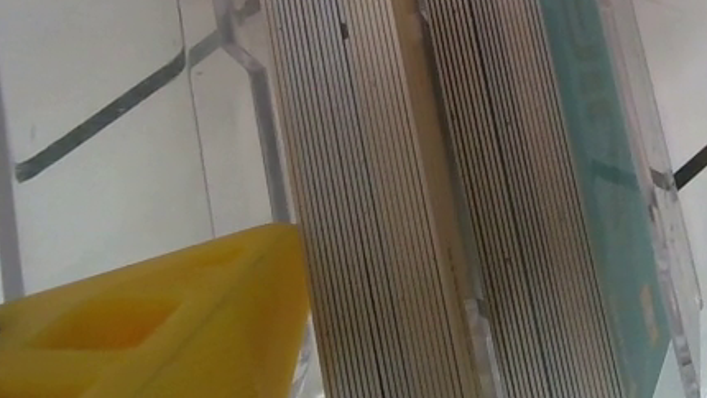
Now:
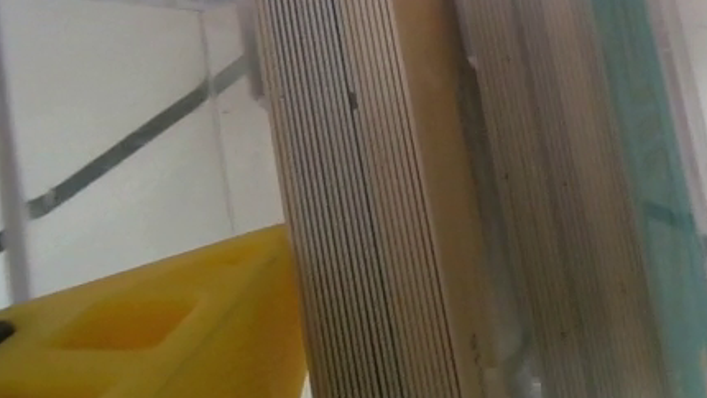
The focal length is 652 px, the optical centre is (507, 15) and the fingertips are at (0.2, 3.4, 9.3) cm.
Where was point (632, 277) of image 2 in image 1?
[574, 225]
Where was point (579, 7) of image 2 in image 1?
out of view
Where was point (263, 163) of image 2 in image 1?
[236, 124]
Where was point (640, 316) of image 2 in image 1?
[582, 262]
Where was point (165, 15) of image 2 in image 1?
out of view
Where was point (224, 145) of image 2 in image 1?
[199, 108]
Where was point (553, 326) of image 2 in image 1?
[501, 270]
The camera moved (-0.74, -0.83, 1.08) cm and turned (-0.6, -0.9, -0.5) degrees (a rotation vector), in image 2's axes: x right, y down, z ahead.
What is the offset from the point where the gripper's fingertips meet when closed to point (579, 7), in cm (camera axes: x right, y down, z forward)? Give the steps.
In image 1: out of view, so can't triangulate
Depth by eye ≈ 9.8 cm
Right of the camera = (x - centre x) * depth / focal length = (579 - 507) * 9.8 / 652 = 1.1 cm
Down from the camera = (y - centre y) * depth / focal length = (7 - 15) * 9.8 / 652 = -0.1 cm
Offset = (right, down, depth) - fingertips = (1.1, -0.1, 9.8) - (0.2, 3.4, 9.3) = (0.9, -3.5, 0.5) cm
Would the fingertips close on that exact spot? no
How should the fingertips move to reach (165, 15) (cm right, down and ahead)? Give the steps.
In image 1: out of view, so can't triangulate
Depth by eye ≈ 15.3 cm
Right of the camera = (x - centre x) * depth / focal length = (165 - 507) * 15.3 / 652 = -8.0 cm
Down from the camera = (y - centre y) * depth / focal length = (15 - 15) * 15.3 / 652 = 0.0 cm
Offset = (right, down, depth) - fingertips = (-8.0, 0.0, 15.3) - (0.2, 3.4, 9.3) = (-8.2, -3.4, 6.0) cm
Would the fingertips close on that exact spot? no
